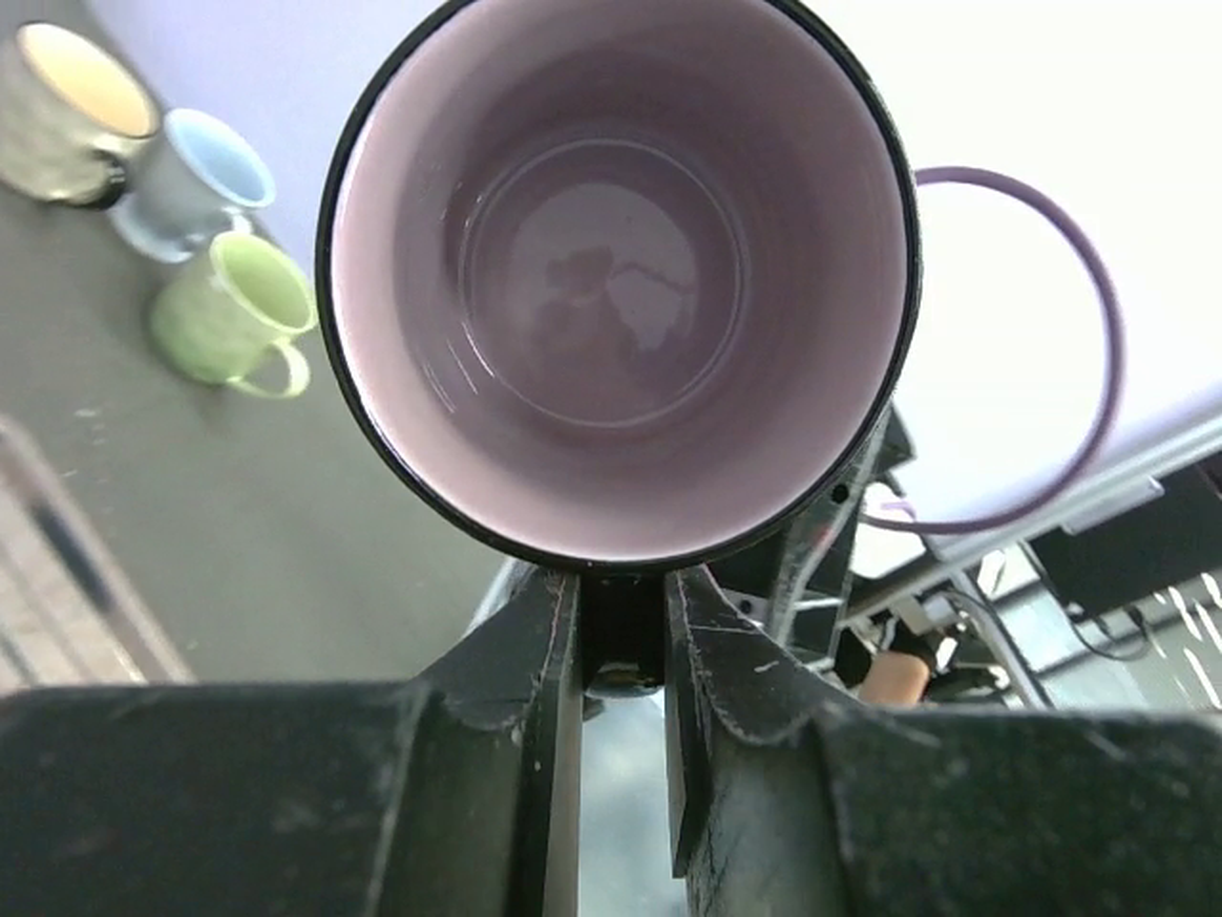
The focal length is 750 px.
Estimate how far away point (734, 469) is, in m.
0.125
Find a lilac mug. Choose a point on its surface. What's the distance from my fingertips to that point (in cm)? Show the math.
Where the fingertips would meet: at (625, 556), depth ~ 14.9 cm
Lilac mug: at (621, 247), depth ~ 14.0 cm
Forward = object depth - fingertip depth = 14.0 - 14.9 = -0.9 cm
Right of the fingertips ~ -0.1 cm
Down from the fingertips ~ -5.9 cm
Straight-line distance = sqrt(forward**2 + right**2 + down**2) = sqrt((-0.9)**2 + (-0.1)**2 + (-5.9)**2) = 6.0 cm
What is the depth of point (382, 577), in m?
0.630
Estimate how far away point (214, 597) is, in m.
0.483
